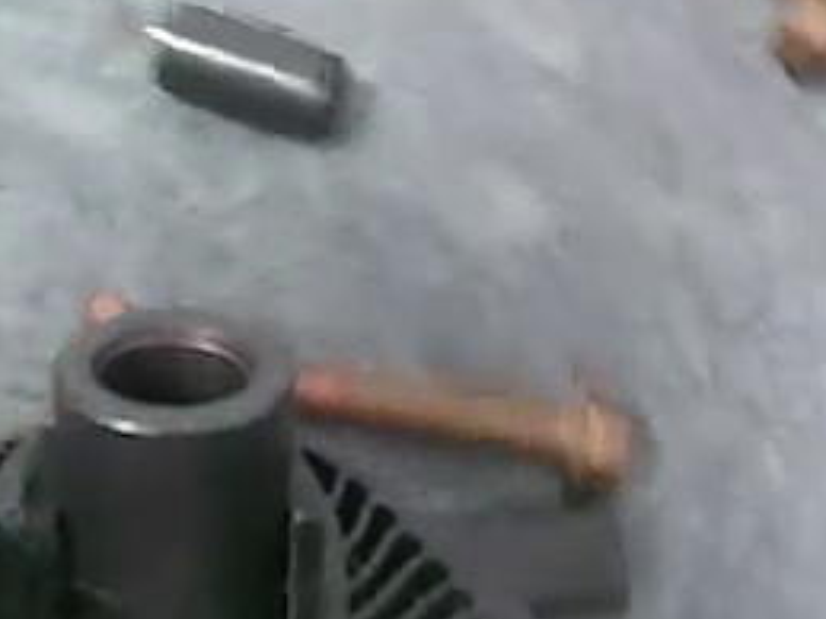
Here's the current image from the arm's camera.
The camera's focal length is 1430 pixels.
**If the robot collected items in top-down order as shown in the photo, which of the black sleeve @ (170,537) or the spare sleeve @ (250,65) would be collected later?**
the black sleeve

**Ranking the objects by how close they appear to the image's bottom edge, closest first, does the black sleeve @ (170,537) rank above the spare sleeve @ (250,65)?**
yes

